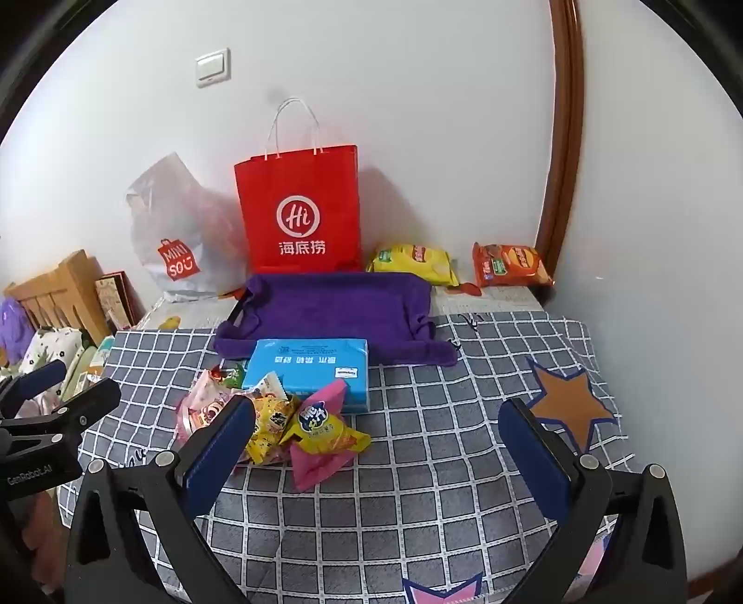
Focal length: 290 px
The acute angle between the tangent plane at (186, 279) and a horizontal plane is 85°.
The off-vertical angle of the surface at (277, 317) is 89°.
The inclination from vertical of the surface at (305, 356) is 88°.
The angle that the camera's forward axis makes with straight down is 55°.
